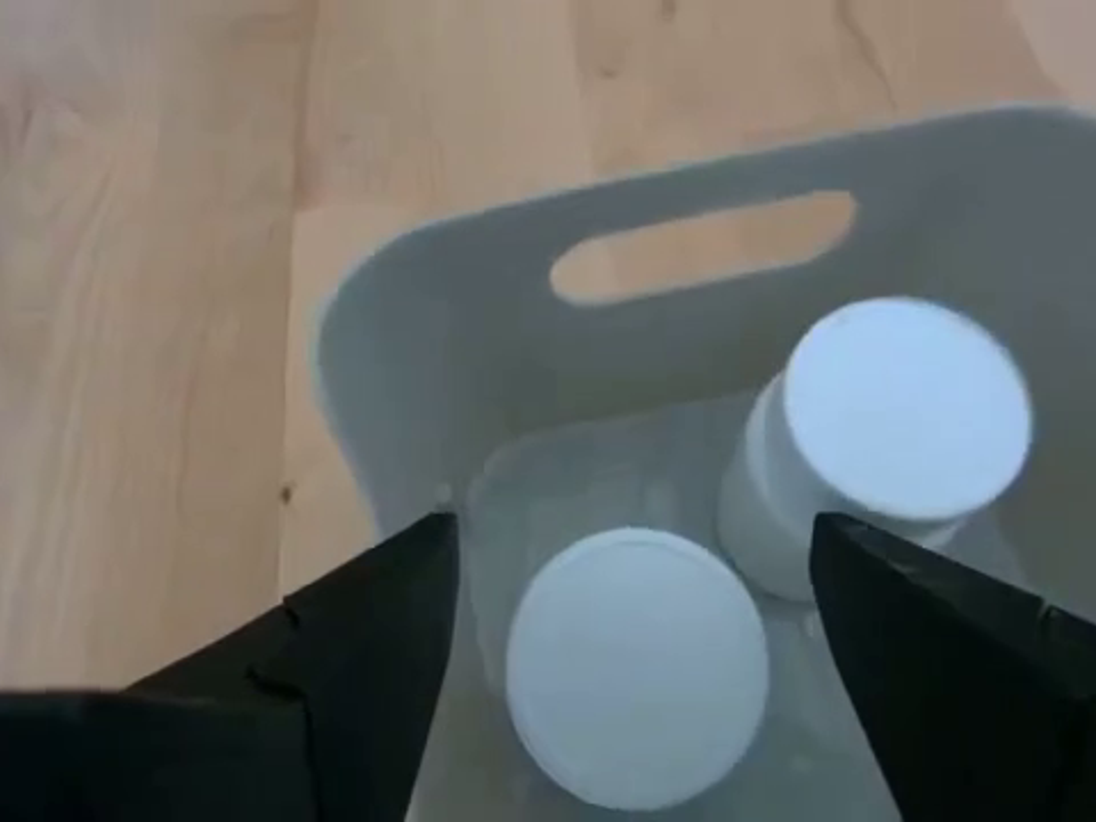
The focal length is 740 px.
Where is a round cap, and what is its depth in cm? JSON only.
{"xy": [909, 421], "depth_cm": 11.1}
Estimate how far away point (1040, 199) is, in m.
0.127
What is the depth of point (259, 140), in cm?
24.1
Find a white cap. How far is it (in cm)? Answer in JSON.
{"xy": [635, 649], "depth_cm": 9.9}
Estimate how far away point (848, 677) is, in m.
0.094
